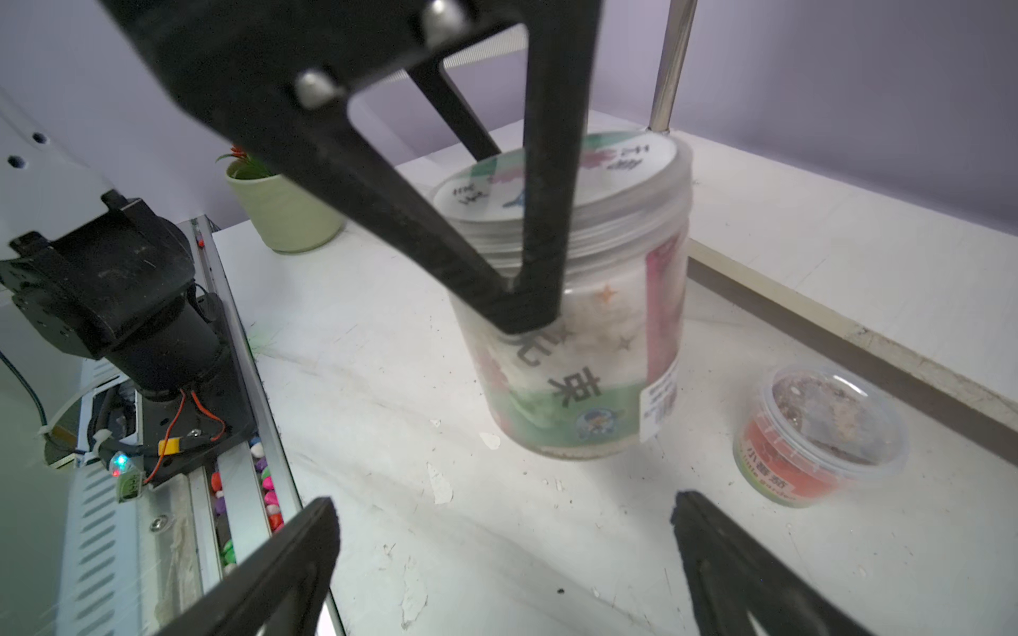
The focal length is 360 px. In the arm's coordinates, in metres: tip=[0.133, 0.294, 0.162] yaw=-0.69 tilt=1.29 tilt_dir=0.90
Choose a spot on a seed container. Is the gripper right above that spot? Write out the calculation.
Seed container: pixel (584, 352)
Spot straight below the gripper: (522, 621)
Gap right in the image ≈ 0.024 m
Gap up in the image ≈ 0.033 m
Image right, in the arm's axes = (cos(yaw), sin(yaw)) = (cos(-0.69), sin(-0.69)) = (0.771, -0.637)
Image up, in the arm's axes = (-sin(yaw), cos(yaw)) = (0.637, 0.771)
Move = gap right × image right + gap up × image up = 0.024 × (0.771, -0.637) + 0.033 × (0.637, 0.771) = (0.040, 0.010) m
Goal = tip + move = (0.133, 0.294) + (0.040, 0.010) = (0.173, 0.304) m
Length of the move = √(0.040² + 0.010²) = 0.041 m
Lined up (within 0.02 m)? 0.041 ≥ 0.02, so no
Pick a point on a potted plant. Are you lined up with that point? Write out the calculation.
Potted plant: pixel (280, 203)
Spot straight below the gripper: (522, 621)
Gap right in the image ≈ -0.258 m
Gap up in the image ≈ 0.332 m
Image right, in the arm's axes = (cos(yaw), sin(yaw)) = (cos(-0.69), sin(-0.69)) = (0.771, -0.637)
Image up, in the arm's axes = (-sin(yaw), cos(yaw)) = (0.637, 0.771)
Move = gap right × image right + gap up × image up = -0.258 × (0.771, -0.637) + 0.332 × (0.637, 0.771) = (0.013, 0.420) m
Goal = tip + move = (0.133, 0.294) + (0.013, 0.420) = (0.146, 0.714) m
Length of the move = √(0.013² + 0.420²) = 0.420 m
Lined up (within 0.02 m)? 0.420 ≥ 0.02, so no
